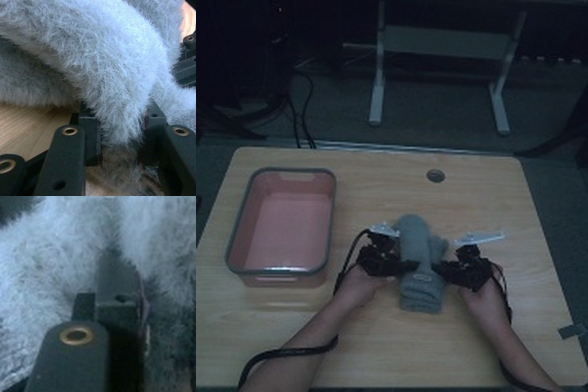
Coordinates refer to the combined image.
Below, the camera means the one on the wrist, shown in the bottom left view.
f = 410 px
- From the viewpoint of this shot, is the spot at (163, 228) under 6 inches away? (yes/no)
- Yes.
- What distance separates the spot at (29, 211) from the camera?
- 3.7 inches.
- How far away from the viewer does the spot at (118, 235) sit?
- 3.5 inches.
- what is distance of the spot at (129, 282) to the camera
- 3.1 inches.
- Length of the straight line joining the spot at (53, 243) and the spot at (163, 228)?
- 1.0 inches.
- How far from the camera would you say the spot at (53, 243) is?
- 3.6 inches.
- I'm wondering how far the spot at (29, 211) is from the spot at (118, 235).
- 0.9 inches.
- At what distance from the camera does the spot at (172, 303) appear?
- 3.4 inches.
